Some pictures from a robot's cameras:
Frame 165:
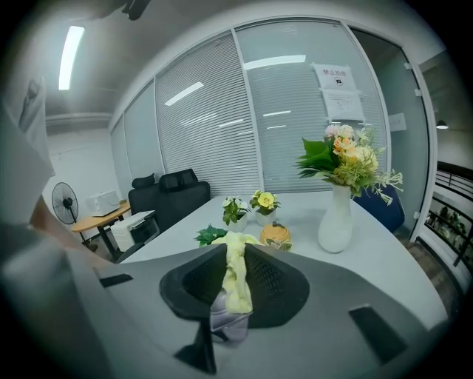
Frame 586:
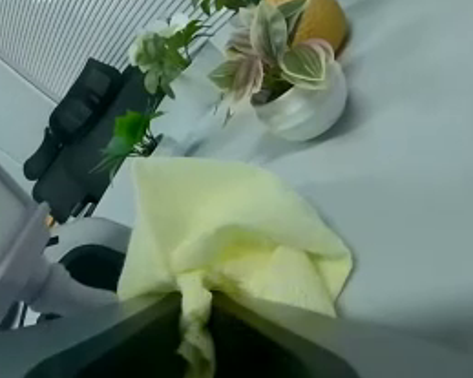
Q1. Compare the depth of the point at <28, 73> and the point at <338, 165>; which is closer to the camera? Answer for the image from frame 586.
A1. The point at <338, 165>.

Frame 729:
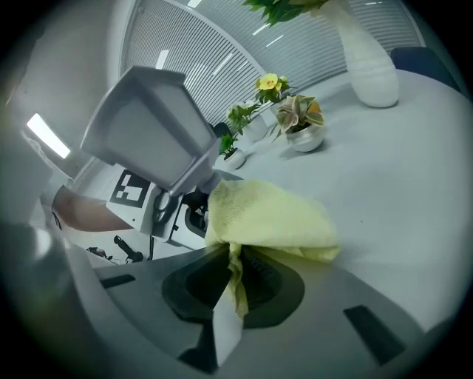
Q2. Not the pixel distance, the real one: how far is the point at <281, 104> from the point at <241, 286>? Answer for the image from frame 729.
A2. 26.1 cm.

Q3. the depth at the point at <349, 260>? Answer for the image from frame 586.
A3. 12.6 cm.

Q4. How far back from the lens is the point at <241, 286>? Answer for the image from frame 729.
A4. 9.6 cm.

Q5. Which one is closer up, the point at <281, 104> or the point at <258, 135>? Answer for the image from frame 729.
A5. The point at <281, 104>.

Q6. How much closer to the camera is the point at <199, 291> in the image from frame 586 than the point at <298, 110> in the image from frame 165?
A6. 53.2 cm.

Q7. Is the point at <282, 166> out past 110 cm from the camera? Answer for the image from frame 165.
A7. No.

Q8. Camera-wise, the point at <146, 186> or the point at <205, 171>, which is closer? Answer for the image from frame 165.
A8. The point at <205, 171>.

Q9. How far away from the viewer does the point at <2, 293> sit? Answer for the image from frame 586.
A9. 6.1 cm.

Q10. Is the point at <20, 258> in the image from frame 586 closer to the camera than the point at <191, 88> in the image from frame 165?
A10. Yes.

